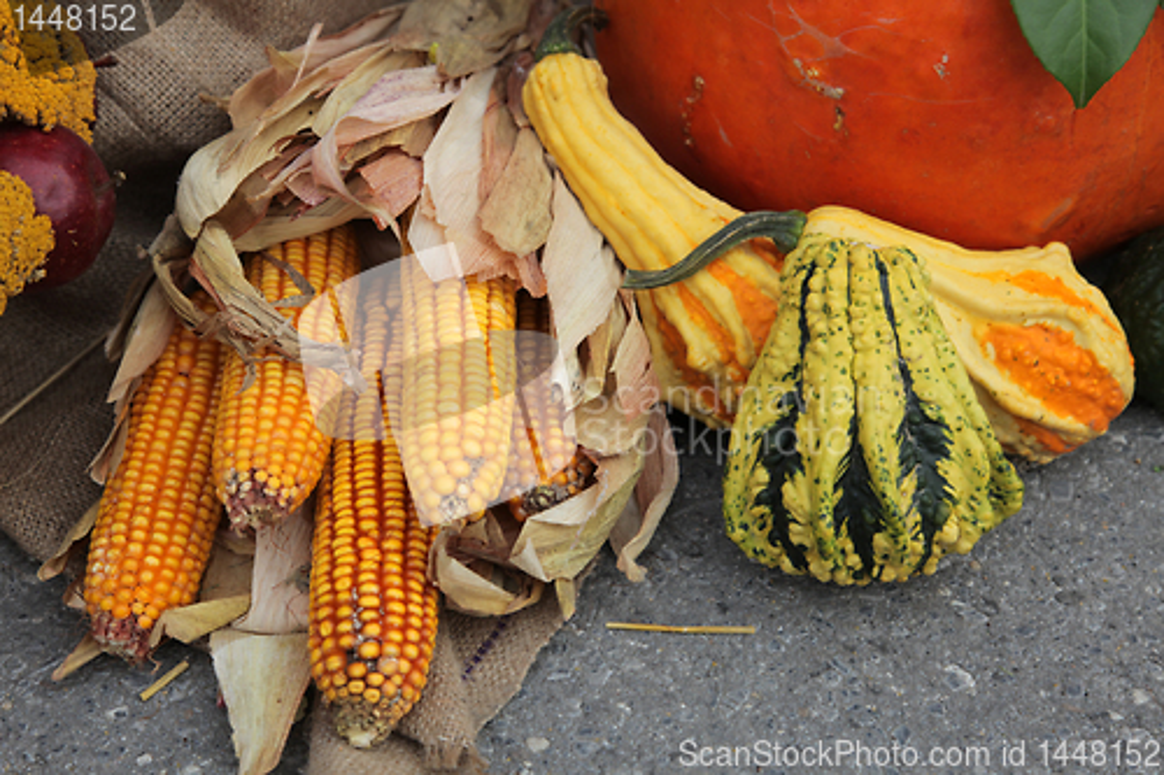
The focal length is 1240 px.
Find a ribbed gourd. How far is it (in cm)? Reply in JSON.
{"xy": [657, 231], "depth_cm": 48.5}
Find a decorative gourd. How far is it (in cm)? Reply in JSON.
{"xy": [995, 329], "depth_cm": 46.0}
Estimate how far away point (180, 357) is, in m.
0.481
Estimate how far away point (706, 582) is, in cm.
47.5
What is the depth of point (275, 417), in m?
0.434
